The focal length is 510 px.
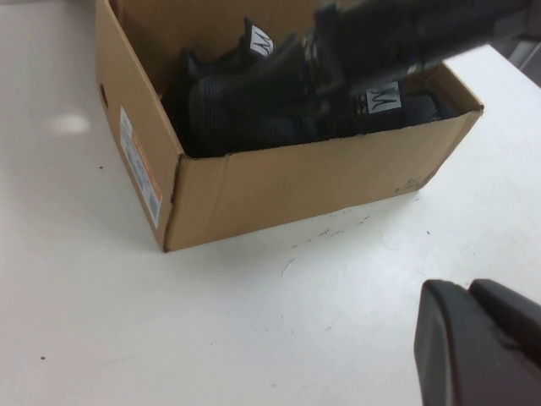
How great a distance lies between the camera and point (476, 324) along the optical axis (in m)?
0.088

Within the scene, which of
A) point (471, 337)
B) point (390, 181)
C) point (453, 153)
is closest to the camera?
point (471, 337)

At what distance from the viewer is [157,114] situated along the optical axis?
390mm

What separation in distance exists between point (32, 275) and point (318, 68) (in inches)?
10.93

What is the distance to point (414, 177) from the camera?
0.571 meters

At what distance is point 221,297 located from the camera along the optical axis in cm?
44.8

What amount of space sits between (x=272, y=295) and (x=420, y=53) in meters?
0.237

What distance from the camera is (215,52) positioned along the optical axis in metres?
0.572

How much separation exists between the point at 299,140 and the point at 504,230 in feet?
0.957

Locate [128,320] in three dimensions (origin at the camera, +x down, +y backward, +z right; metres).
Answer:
(0.085, -0.414, -0.112)

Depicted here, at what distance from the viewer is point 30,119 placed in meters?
0.516

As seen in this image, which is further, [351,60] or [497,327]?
[351,60]

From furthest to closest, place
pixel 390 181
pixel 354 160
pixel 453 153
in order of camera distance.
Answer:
pixel 453 153, pixel 390 181, pixel 354 160

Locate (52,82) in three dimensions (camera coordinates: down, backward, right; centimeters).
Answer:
(-14.3, -55.7, -23.1)

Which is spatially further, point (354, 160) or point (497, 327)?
point (354, 160)

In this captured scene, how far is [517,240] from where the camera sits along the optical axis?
1.942 feet

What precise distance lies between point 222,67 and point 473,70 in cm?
48.0

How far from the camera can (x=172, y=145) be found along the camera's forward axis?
14.67 inches

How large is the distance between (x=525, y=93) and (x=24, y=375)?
781 mm

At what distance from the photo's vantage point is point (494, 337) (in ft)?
0.273

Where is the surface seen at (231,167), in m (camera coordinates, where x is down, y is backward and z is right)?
(-0.036, -0.394, -0.028)

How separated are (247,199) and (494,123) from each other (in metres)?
0.458

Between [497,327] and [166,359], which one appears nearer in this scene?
[497,327]
